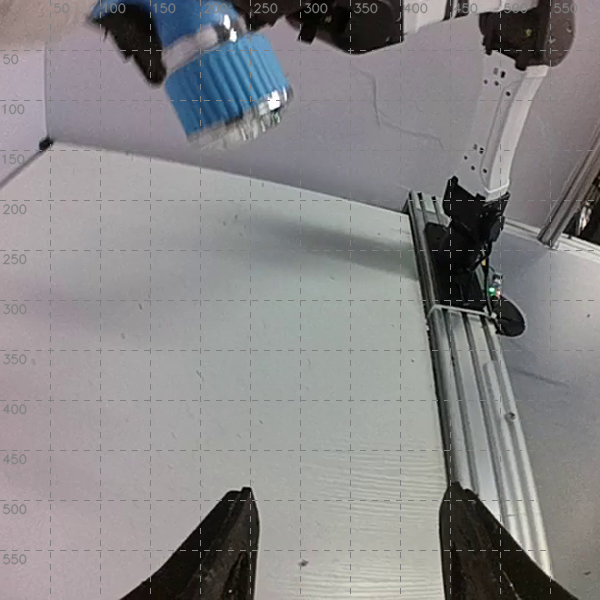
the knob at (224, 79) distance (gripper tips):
4.6 inches.
